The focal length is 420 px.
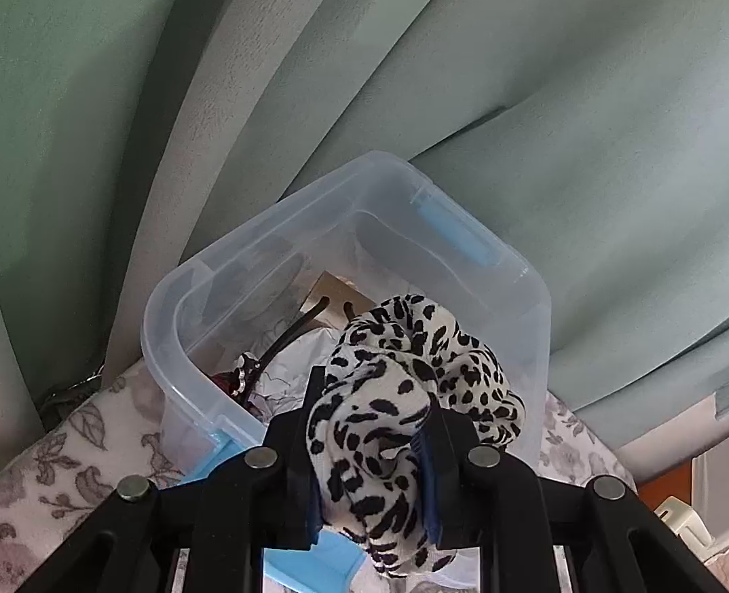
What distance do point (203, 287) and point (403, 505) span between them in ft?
0.46

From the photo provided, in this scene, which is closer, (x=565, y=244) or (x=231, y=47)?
(x=231, y=47)

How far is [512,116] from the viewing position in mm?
352

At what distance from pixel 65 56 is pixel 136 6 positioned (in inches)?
1.93

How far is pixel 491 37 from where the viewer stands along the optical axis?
31.0cm

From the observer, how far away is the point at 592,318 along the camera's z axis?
46.1 centimetres

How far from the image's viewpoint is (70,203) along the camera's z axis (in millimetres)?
263

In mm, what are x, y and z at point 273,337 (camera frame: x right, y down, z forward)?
(-74, 34, 335)

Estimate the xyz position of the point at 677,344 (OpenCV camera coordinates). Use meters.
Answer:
(0.406, 0.070, 0.428)

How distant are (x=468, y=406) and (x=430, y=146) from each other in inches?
13.42

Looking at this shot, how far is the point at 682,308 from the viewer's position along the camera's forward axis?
1.296 feet

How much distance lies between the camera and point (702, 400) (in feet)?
1.59

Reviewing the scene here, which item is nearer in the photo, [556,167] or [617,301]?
[556,167]

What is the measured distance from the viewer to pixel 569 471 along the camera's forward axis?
40.7 cm

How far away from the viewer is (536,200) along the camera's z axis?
1.314 feet

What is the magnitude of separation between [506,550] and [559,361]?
0.53 metres

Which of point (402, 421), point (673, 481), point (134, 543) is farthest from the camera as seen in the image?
point (673, 481)
